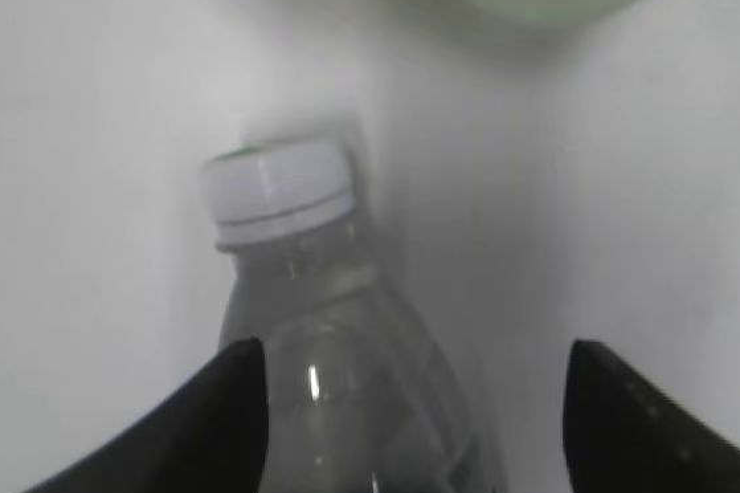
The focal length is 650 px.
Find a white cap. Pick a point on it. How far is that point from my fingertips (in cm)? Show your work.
Where the fingertips would meet: pixel (411, 385), depth ≈ 12.0 cm
White cap: pixel (276, 190), depth ≈ 15.5 cm
Ahead = object depth − fingertip depth = 15.5 − 12.0 = 3.5 cm
Right of the fingertips ≈ -3.1 cm
Down from the fingertips ≈ -3.7 cm
Distance = √(ahead² + right² + down²) = √(3.5² + (-3.1)² + (-3.7)²) = 6.0 cm
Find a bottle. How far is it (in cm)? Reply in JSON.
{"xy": [376, 362], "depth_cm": 16.4}
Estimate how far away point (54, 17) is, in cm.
15.7
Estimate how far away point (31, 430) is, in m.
0.179
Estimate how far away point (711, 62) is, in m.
0.169
